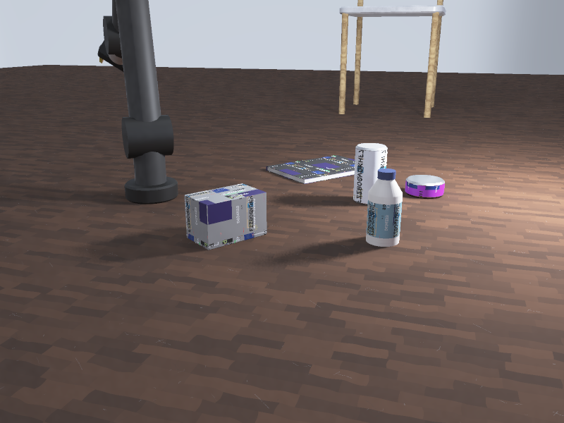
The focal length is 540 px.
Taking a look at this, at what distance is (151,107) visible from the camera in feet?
3.654

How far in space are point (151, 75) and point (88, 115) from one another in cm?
141.1

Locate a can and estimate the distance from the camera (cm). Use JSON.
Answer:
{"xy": [424, 186], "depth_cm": 116.4}

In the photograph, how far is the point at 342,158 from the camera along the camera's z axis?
1.508 meters

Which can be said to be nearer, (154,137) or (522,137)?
(154,137)

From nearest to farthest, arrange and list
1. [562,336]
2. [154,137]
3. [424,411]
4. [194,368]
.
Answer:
[424,411] < [194,368] < [562,336] < [154,137]

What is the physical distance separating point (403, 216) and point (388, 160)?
0.505 m

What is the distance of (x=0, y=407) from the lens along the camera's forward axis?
51.5 centimetres

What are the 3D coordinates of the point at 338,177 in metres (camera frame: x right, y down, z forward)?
(0.141, -0.086, 1.350)

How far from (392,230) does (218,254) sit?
0.293 m

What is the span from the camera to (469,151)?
1.662 metres

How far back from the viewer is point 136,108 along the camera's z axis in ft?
3.631

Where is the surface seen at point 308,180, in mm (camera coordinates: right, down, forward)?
(64, -76, 1297)

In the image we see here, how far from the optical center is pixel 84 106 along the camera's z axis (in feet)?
8.830

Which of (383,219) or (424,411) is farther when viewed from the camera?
(383,219)

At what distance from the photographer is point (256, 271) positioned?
814 millimetres

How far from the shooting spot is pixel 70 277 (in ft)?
2.599

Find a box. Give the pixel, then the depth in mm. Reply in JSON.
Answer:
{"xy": [225, 215], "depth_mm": 897}

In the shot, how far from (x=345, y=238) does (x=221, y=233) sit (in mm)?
217

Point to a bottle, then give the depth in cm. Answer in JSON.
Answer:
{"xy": [384, 210], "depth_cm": 88.8}

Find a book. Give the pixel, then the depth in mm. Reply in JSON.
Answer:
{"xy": [315, 169], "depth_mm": 1380}
